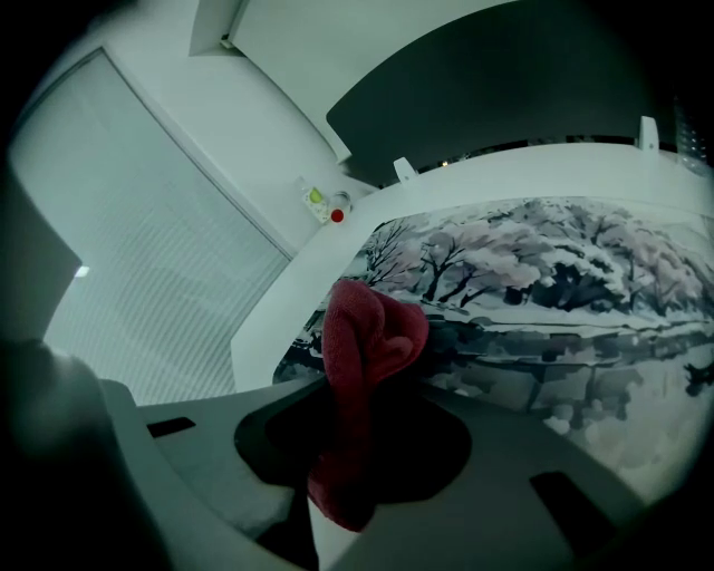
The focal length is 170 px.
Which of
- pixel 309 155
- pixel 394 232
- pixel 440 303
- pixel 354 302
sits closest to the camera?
pixel 354 302

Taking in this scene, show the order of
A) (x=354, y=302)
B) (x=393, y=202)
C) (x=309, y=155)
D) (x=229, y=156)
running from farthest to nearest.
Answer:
1. (x=309, y=155)
2. (x=229, y=156)
3. (x=393, y=202)
4. (x=354, y=302)

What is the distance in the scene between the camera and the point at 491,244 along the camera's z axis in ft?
0.41

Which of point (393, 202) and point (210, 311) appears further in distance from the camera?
point (210, 311)

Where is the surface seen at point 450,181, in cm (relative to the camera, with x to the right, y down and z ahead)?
(16.7, -18.9, 24.5)

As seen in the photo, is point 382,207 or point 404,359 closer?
point 404,359

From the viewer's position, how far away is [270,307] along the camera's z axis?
36.8 cm

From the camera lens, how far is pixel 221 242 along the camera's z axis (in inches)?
16.83

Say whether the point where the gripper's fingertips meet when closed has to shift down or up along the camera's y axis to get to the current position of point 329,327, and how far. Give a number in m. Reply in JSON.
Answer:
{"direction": "up", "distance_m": 0.031}

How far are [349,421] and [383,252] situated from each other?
19.1 cm

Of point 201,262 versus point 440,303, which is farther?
point 201,262

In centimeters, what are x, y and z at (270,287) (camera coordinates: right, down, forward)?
(-26.1, -0.4, 48.6)

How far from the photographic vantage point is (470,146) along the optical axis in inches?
9.24

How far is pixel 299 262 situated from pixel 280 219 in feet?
0.65

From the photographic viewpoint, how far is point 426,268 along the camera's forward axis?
0.510 ft

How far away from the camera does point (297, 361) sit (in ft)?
0.59

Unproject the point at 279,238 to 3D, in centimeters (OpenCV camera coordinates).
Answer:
(-25.7, -17.1, 53.1)

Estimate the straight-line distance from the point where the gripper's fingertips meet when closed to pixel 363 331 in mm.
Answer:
32

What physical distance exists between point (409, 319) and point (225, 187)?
0.62 metres

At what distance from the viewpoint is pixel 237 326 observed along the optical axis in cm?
47.3

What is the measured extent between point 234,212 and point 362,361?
0.59m

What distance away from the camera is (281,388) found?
2.76 inches

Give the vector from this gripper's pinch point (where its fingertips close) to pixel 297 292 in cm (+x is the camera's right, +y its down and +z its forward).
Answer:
(-10.5, -4.5, 20.9)

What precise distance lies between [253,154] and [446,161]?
22.77 inches

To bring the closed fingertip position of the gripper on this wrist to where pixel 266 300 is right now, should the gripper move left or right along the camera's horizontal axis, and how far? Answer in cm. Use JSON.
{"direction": "left", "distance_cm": 23.5}

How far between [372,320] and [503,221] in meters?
0.16

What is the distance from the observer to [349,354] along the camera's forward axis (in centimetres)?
9.1
